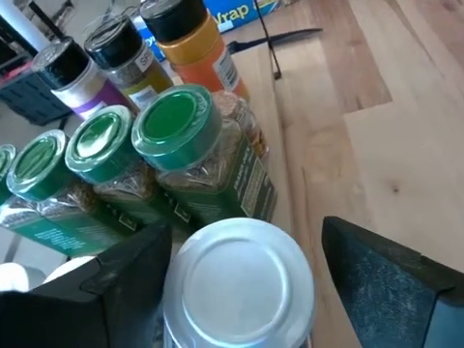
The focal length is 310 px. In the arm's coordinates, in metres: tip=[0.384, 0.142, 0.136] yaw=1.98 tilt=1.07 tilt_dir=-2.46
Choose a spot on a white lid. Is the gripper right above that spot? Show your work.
White lid: pixel (199, 291)
Where the gripper would land: (328, 319)
Gap right in the image: about -0.008 m
Gap up in the image: about -0.025 m, ignoring height (the point only appears above the landing spot because of the viewpoint)
Image right, in the arm's axes = (cos(yaw), sin(yaw)) = (cos(1.98), sin(1.98)) = (-0.398, 0.917)
Image up, in the arm's axes = (-sin(yaw), cos(yaw)) = (-0.917, -0.398)
Move = gap right * image right + gap up * image up = -0.008 * (-0.398, 0.917) + (-0.025) * (-0.917, -0.398) = (0.026, 0.003) m
Goal = tip + move = (0.384, 0.142) + (0.026, 0.003) = (0.410, 0.145) m
Distance to move = sqrt(0.026^2 + 0.003^2) = 0.026 m
Lined up (within 0.02 m)? 0.026 >= 0.02, so no
